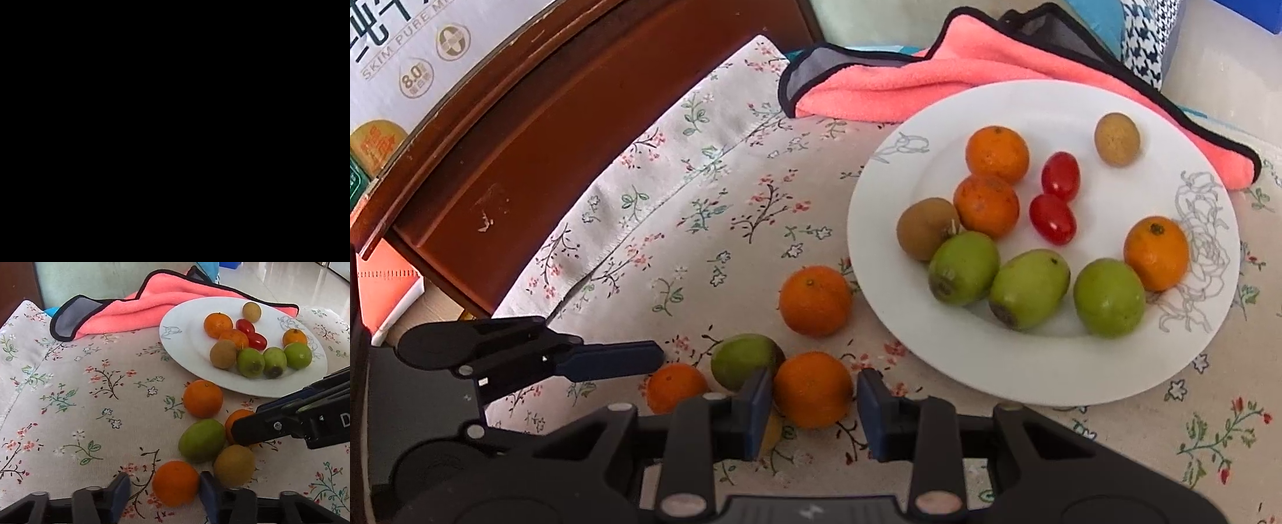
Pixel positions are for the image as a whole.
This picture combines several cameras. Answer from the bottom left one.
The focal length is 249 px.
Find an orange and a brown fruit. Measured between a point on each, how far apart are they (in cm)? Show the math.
Orange: at (176, 482), depth: about 14.8 cm
Brown fruit: at (234, 466), depth: about 15.6 cm
Difference across the image: about 3.9 cm
Depth difference = 15.6 - 14.8 = 0.8 cm
Distance = sqrt(difference across the image^2 + depth difference^2) = sqrt(3.9^2 + 0.8^2) = 4.0 cm
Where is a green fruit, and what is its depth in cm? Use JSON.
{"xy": [201, 440], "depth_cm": 16.8}
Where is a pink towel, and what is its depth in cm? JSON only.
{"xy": [152, 305], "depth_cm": 30.4}
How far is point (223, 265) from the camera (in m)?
1.516
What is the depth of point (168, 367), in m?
0.253
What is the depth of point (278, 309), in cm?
32.5
